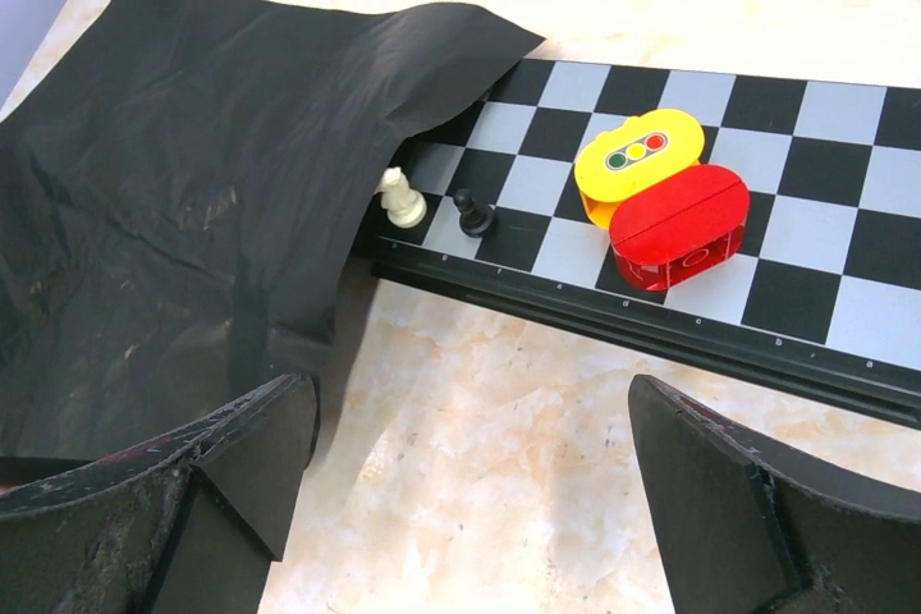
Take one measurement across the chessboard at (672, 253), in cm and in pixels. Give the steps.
True size ~ 16.1 cm
Edge pixels: (655, 354), (704, 72)
Apparent size = sqrt((704 - 655)**2 + (354 - 72)**2) = 286 px
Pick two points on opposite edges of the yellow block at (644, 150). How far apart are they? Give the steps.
True size ~ 6.6 cm
Edge pixels: (581, 196), (692, 117)
Apparent size = sqrt((692 - 581)**2 + (196 - 117)**2) = 136 px
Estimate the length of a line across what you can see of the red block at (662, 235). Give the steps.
True size ~ 6.4 cm
Edge pixels: (616, 259), (747, 193)
Apparent size = sqrt((747 - 616)**2 + (259 - 193)**2) = 147 px
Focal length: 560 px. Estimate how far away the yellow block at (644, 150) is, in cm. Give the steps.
Distance from the camera = focal length * true size / apparent size = 560 * 6.6 / 136 = 27.2 cm
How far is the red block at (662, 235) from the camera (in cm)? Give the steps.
Distance from the camera = focal length * true size / apparent size = 560 * 6.4 / 147 = 24.4 cm
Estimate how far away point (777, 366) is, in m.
0.252
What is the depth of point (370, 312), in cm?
37.2
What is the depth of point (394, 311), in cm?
36.6
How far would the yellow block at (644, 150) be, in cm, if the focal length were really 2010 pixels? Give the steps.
Distance from the camera = focal length * true size / apparent size = 2010 * 6.6 / 136 = 97.5 cm
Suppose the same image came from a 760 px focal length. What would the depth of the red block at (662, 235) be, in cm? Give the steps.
Distance from the camera = focal length * true size / apparent size = 760 * 6.4 / 147 = 33.1 cm
